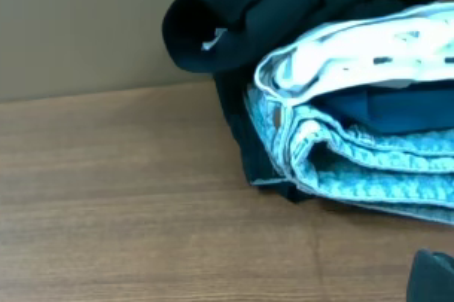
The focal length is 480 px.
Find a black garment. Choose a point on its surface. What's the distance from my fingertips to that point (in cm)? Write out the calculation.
Where the fingertips would meet: pixel (186, 272), depth ≈ 9.5 cm
Black garment: pixel (441, 104), depth ≈ 34.9 cm
Forward = object depth − fingertip depth = 34.9 − 9.5 = 25.4 cm
Right of the fingertips ≈ 18.5 cm
Down from the fingertips ≈ -2.8 cm
Total distance = √(forward² + right² + down²) = √(25.4² + 18.5² + (-2.8)²) = 31.5 cm
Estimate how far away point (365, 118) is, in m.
0.35
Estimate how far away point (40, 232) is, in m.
0.40
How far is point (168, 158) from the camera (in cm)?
47.6
